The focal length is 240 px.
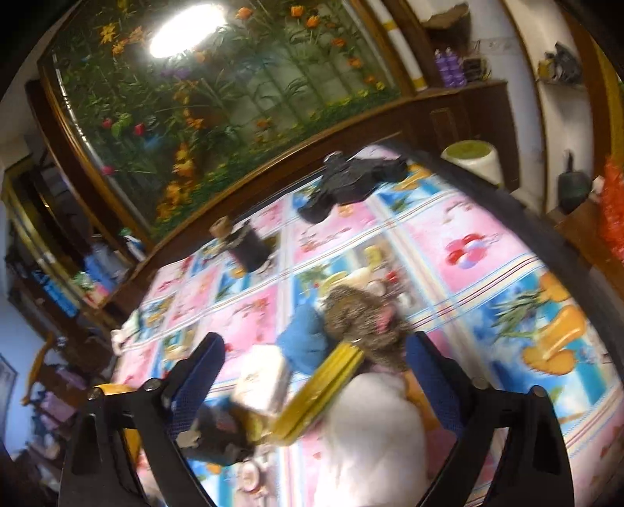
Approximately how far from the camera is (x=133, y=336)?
43.5 cm

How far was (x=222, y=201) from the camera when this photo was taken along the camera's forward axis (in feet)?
3.860

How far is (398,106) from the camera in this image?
0.948 meters

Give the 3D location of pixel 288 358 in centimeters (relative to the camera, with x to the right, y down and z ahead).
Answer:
(-2.1, 6.9, 17.3)

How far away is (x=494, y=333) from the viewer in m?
0.132

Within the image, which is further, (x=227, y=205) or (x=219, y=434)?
(x=227, y=205)

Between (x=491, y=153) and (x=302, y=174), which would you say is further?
(x=302, y=174)

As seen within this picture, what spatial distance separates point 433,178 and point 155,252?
5.089 ft

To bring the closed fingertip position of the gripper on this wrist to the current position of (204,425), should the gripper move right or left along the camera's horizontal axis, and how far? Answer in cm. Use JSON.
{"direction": "left", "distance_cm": 8.2}

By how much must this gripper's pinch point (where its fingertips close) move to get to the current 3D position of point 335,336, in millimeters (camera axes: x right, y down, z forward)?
(12, 10, 30)

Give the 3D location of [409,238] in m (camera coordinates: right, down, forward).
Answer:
(0.101, -0.032, 0.246)

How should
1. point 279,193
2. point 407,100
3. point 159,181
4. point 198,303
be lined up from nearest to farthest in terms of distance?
point 198,303
point 279,193
point 407,100
point 159,181

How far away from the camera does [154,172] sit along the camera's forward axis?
1.085 meters

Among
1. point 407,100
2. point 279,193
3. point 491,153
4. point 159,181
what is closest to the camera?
point 279,193

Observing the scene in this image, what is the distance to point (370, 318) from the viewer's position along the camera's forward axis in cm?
14.9

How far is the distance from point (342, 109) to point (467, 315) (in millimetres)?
1208

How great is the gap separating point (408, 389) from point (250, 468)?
0.145 metres

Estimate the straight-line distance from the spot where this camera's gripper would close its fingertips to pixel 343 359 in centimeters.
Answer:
2.6

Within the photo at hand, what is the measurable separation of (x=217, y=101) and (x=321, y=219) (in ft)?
3.518

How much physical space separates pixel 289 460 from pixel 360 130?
1.228 meters

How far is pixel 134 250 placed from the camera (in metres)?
1.295

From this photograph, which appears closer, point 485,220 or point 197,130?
point 485,220

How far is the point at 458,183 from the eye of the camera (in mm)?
265

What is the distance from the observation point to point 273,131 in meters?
1.077

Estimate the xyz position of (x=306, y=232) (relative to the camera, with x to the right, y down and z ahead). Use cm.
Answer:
(-1.5, -5.4, 36.9)

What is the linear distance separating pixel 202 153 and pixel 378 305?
1294 mm

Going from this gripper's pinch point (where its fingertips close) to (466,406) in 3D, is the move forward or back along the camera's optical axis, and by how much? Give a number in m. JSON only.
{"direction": "back", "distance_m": 0.075}
